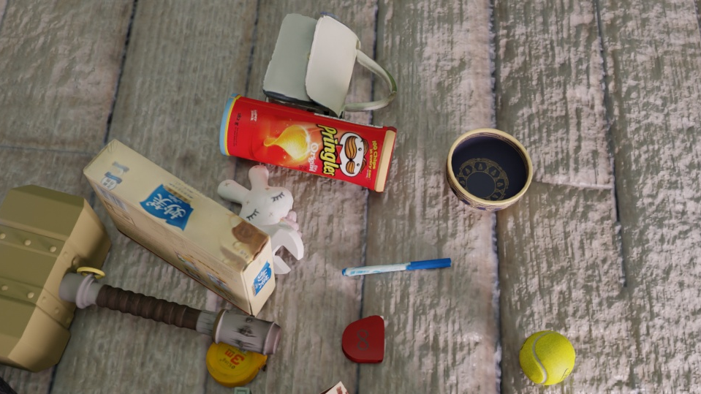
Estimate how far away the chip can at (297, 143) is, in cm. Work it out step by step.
Opposite edges: (221, 124), (392, 159)
Real span across the view ≈ 22.6 cm
Apparent span = sqrt((392 - 221)^2 + (159 - 124)^2) = 175 px
Focal length ≈ 670 px
Depth = focal length * real span / apparent span = 670 * 22.6 / 175 = 86.5 cm
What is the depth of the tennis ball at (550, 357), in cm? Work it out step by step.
Opposite edges: (518, 357), (575, 357)
Real span across the view ≈ 6.9 cm
Apparent span = 575 - 518 = 57 px
Depth = focal length * real span / apparent span = 670 * 6.9 / 57 = 81.1 cm
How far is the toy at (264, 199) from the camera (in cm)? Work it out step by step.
Opposite edges: (237, 183), (299, 242)
Real span across the view ≈ 10.9 cm
Apparent span = sqrt((299 - 237)^2 + (242 - 183)^2) = 86 px
Depth = focal length * real span / apparent span = 670 * 10.9 / 86 = 84.9 cm
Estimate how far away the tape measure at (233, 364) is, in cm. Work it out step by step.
Opposite edges: (207, 349), (265, 366)
Real span across the view ≈ 7.0 cm
Apparent span = sqrt((265 - 207)^2 + (366 - 349)^2) = 60 px
Depth = focal length * real span / apparent span = 670 * 7.0 / 60 = 78.2 cm
